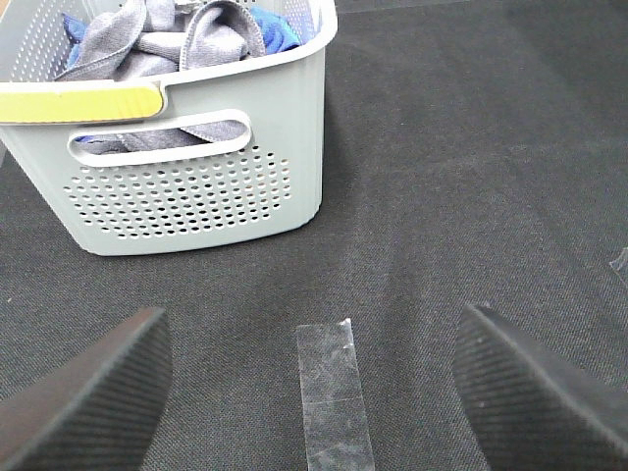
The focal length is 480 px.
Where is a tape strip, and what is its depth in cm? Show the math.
Location: (335, 392)
Edge pixels: (302, 403), (361, 394)
Apparent span = √((361 - 302)² + (403 - 394)²) = 60 px
Real span ≈ 4.3 cm
Distance = focal length · real span / apparent span = 480 · 4.3 / 60 = 34.4 cm
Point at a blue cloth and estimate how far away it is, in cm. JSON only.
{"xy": [281, 29], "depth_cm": 54.7}
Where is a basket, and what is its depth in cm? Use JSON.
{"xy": [177, 195], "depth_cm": 37.6}
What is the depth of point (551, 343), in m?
0.375
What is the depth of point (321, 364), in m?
0.369
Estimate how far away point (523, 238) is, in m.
0.439
